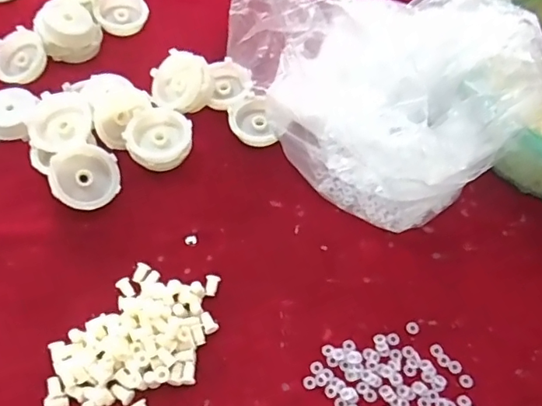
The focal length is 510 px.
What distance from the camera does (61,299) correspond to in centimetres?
41.7

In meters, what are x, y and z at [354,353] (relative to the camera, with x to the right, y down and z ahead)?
(0.065, 0.118, 0.395)

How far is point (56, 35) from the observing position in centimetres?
53.3

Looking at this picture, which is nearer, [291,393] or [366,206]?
[291,393]

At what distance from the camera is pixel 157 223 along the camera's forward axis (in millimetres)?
457

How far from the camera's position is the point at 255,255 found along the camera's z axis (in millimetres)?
443

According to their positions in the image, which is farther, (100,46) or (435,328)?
(100,46)

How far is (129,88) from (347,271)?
0.269 m

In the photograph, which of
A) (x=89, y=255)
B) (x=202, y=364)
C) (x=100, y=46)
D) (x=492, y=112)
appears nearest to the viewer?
(x=492, y=112)

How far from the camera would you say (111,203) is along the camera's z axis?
0.460 metres

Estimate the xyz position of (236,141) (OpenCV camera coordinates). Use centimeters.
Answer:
(-3.3, -5.9, 49.9)

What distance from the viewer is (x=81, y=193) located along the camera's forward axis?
45.4 centimetres

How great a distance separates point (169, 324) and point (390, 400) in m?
0.178

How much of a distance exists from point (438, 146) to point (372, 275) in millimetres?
119

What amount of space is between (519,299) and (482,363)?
0.067m

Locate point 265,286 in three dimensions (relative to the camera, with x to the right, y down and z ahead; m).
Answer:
(-0.005, 0.070, 0.428)

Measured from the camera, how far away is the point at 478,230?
0.459 metres

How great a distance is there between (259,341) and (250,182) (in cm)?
15.3

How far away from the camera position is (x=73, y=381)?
14.77 inches

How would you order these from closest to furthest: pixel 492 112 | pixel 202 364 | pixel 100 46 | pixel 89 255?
pixel 492 112, pixel 202 364, pixel 89 255, pixel 100 46

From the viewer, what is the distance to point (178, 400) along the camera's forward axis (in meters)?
0.377

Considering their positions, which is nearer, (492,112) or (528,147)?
(492,112)

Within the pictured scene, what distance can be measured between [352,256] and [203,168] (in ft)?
0.534
